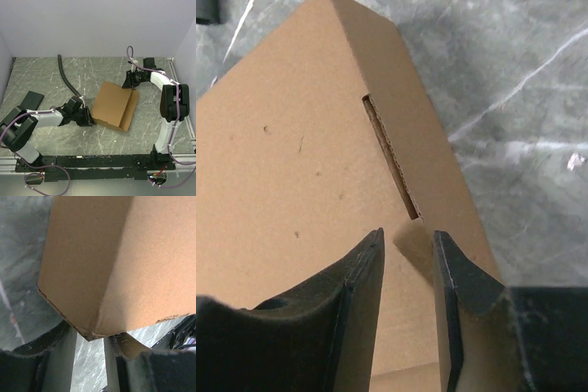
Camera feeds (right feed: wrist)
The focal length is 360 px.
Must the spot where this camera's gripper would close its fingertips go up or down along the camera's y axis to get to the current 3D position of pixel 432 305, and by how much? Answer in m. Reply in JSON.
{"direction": "down", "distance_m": 0.028}

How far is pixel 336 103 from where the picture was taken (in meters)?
0.161

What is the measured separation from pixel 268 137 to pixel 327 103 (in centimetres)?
4.1

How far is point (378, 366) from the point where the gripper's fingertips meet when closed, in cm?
6.5

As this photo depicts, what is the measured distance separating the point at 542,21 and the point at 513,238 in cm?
11.6

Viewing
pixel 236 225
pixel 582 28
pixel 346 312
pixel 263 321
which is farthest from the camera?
pixel 236 225

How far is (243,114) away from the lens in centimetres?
19.1

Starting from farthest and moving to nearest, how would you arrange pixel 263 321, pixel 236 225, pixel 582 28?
pixel 236 225 > pixel 582 28 > pixel 263 321

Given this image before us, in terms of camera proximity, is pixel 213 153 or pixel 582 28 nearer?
pixel 582 28

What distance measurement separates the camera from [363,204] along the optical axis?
16.0 centimetres

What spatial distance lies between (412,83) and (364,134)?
0.060m

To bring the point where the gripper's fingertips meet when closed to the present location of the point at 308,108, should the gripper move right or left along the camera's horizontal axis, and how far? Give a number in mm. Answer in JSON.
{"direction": "left", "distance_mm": 46}

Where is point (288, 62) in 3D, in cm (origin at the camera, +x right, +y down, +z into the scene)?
(-4.9, -6.3, 17.2)

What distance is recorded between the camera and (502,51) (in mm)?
188

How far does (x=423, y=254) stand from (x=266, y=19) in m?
0.232

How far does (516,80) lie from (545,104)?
0.82 inches

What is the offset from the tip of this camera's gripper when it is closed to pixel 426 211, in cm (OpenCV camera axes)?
(0.7, -1.2, 0.0)

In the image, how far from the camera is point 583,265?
0.175 m

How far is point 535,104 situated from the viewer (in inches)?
7.15

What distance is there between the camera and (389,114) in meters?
0.159

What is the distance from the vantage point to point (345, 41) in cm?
15.6

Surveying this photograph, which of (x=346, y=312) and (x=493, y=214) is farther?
(x=493, y=214)

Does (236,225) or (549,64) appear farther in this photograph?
(236,225)

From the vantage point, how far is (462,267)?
0.097 metres

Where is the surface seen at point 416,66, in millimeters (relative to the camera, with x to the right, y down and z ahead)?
(15, -79, 215)

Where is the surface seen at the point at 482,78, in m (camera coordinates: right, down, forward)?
(0.051, -0.066, 0.195)

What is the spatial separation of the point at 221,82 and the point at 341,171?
91mm
